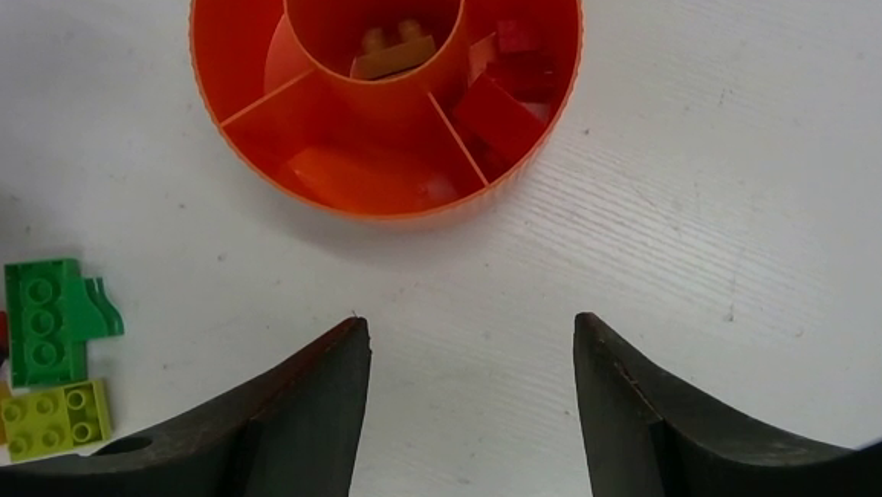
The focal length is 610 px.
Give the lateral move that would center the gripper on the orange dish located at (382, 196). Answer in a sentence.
Relative to the jaws, the side-to-side position of the orange dish located at (382, 196) is 4.7 cm left.
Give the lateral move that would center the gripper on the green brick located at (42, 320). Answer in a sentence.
Relative to the jaws, the side-to-side position of the green brick located at (42, 320) is 22.5 cm left.
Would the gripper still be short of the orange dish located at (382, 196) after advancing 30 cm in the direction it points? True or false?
false
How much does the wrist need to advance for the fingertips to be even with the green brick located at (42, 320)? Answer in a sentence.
The gripper's remaining advance to be level with the green brick located at (42, 320) is 8.9 cm.
